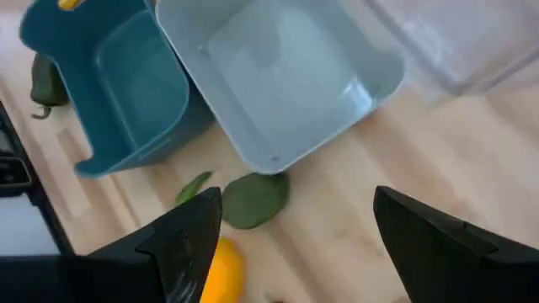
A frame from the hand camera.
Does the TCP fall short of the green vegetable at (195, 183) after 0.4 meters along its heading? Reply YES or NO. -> NO.
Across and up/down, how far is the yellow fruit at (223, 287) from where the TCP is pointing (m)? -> 0.056 meters left, 0.146 meters down.
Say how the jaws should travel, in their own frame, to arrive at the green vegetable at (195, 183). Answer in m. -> 0.096 meters left, 0.083 meters down, 0.174 meters forward.
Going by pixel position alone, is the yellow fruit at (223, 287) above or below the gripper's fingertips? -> Below.
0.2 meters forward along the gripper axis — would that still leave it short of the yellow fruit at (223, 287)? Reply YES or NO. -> NO.
